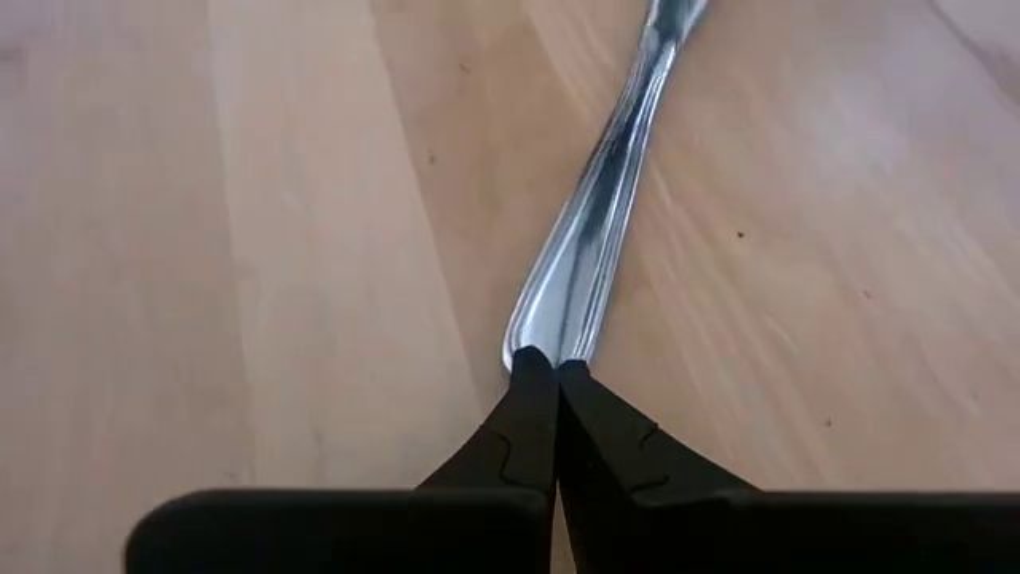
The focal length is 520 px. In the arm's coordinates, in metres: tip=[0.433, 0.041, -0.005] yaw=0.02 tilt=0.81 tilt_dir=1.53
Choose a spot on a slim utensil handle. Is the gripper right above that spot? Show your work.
Slim utensil handle: at (564, 295)
Where the gripper would land: (562, 382)
Offset right in the image ≈ 0.001 m
Offset up in the image ≈ 0.019 m
Image right, in the arm's axes = (cos(yaw), sin(yaw)) = (cos(0.02), sin(0.02)) = (1.000, 0.020)
Image up, in the arm's axes = (-sin(yaw), cos(yaw)) = (-0.020, 1.000)
Move = offset right * image right + offset up * image up = 0.001 * (1.000, 0.020) + 0.019 * (-0.020, 1.000) = (0.001, 0.019) m
Goal = tip + move = (0.433, 0.041) + (0.001, 0.019) = (0.434, 0.060) m
Distance to move = sqrt(0.001^2 + 0.019^2) = 0.019 m
Lined up (within 0.02 m)? 0.019 < 0.02, so yes
